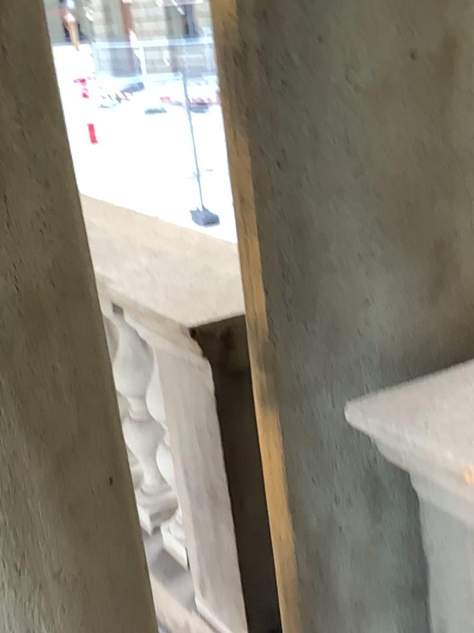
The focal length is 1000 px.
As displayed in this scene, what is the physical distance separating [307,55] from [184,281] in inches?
29.8

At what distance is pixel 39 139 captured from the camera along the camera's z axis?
3.80 feet

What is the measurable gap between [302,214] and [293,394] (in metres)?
0.29

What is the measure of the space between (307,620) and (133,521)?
1.79 ft

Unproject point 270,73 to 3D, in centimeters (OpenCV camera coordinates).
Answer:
(4, -32, 137)

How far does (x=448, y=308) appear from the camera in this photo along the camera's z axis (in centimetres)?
145

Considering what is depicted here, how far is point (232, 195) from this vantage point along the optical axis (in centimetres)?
151

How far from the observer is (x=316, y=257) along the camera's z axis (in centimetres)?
143

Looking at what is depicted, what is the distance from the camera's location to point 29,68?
1.14 m

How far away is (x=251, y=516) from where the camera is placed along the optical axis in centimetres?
191

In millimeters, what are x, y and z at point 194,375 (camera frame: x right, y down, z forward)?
(-85, 118, 2013)

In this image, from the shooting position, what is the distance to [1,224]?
3.67 feet

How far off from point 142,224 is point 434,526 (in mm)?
1135

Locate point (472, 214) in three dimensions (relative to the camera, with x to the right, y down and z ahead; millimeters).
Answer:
(338, -145, 1438)

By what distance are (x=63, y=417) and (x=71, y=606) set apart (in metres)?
0.25

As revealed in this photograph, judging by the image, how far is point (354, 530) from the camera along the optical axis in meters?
1.54

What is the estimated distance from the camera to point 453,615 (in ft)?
4.48
